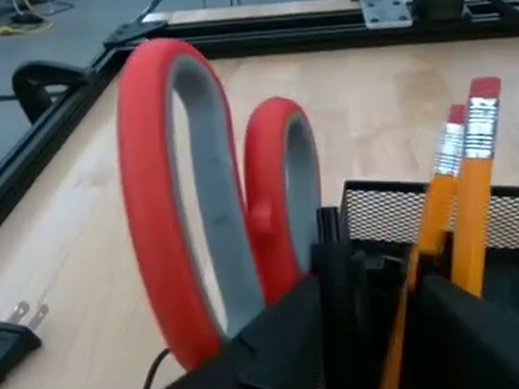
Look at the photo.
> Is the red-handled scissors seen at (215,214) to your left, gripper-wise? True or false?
true
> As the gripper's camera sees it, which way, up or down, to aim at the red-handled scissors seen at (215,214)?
up
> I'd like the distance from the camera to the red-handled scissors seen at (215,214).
approx. 10.1 centimetres
